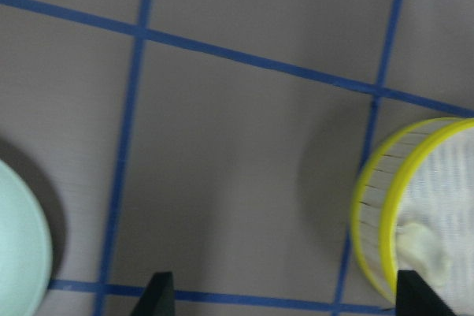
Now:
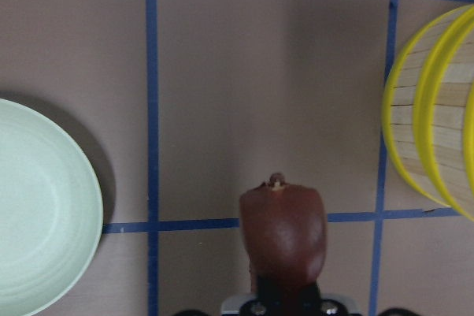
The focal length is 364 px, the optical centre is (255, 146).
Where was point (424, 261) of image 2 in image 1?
out of view
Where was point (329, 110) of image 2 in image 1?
[300, 196]
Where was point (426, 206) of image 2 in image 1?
[383, 305]
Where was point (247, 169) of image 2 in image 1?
[209, 243]
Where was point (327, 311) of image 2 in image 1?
on the gripper
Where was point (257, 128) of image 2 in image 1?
[226, 204]
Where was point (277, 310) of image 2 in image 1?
on the gripper
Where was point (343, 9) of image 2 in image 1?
[327, 101]
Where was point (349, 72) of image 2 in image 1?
[324, 162]
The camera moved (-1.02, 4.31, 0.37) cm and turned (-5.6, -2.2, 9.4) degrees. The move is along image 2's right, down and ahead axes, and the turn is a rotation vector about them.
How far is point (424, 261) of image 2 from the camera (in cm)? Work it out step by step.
Same point in image 1: out of view, so can't triangulate
Depth: about 42.1 cm
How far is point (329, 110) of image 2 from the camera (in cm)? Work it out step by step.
Same point in image 1: (300, 196)
Lens distortion: small
Without the rotation = (300, 196) rotated by (5.6, 2.2, -9.4) degrees = (318, 151)
Parallax in y = 151 - 110 = 41 px
Pixels from centre = 151 - 146 = 5 px
Depth = (focal length * move down - pixels from centre * move ahead) / parallax = (364 * 4.31 - 5 * 0.37) / 41 = (1568.84 - 1.85) / 41 = 1566.99 / 41 = 38.2 cm
